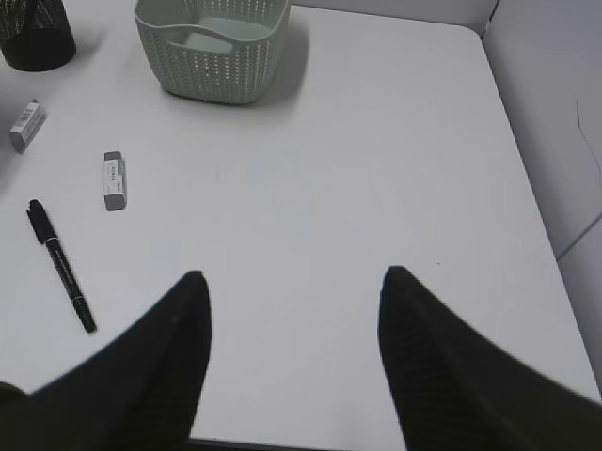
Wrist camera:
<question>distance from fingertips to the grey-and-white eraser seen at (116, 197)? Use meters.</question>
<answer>approximately 0.329 meters</answer>
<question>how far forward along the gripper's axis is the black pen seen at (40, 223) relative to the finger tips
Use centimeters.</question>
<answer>approximately 25.0 centimeters</answer>
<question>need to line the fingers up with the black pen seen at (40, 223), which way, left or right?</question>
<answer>left</answer>
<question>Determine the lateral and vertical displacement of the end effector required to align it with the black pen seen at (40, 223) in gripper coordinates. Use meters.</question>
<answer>0.207 meters to the left and 0.096 meters down</answer>
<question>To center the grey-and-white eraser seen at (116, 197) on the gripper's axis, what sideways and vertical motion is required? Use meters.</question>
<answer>0.154 meters to the left and 0.086 meters down</answer>
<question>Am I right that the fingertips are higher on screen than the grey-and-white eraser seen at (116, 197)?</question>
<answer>no</answer>
